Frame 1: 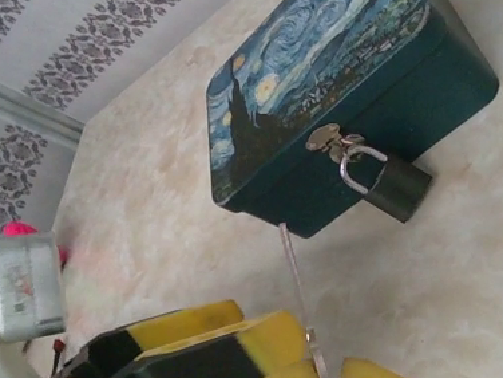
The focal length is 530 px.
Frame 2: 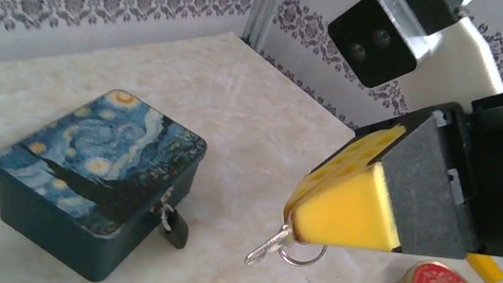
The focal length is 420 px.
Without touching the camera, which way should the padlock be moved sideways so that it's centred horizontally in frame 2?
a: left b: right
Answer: b
